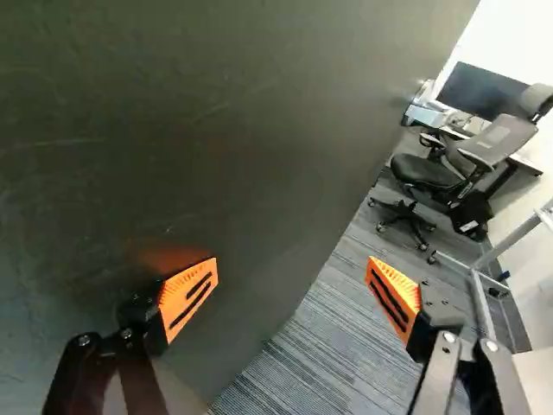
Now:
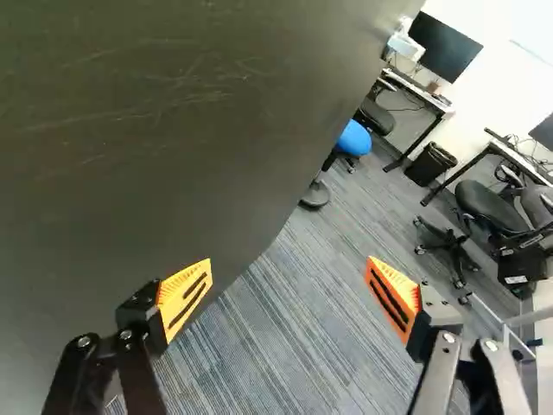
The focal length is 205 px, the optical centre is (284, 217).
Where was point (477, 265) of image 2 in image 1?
[432, 224]
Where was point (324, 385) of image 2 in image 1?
[330, 392]
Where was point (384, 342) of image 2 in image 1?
[375, 326]
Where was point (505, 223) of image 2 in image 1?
[439, 181]
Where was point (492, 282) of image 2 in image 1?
[451, 234]
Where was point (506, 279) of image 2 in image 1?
[461, 228]
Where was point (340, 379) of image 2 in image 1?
[345, 379]
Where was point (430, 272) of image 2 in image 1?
[396, 244]
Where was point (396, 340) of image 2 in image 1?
[384, 319]
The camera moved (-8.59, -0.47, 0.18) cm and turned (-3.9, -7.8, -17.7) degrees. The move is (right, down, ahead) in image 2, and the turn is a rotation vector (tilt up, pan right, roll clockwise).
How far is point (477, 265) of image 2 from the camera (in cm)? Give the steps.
Match in image 1: (432, 224)
Lens distortion: small
With the camera's turn undone = (432, 224) rotated by (3.9, 7.8, 17.7) degrees = (469, 264)
Disparity in x = 469 − 477 = -8 px, too small to triangulate
Estimated depth ≈ 177.7 cm
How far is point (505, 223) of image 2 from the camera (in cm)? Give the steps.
Match in image 1: (439, 181)
Lens distortion: too large to triangulate
Estimated depth ≈ 123.0 cm
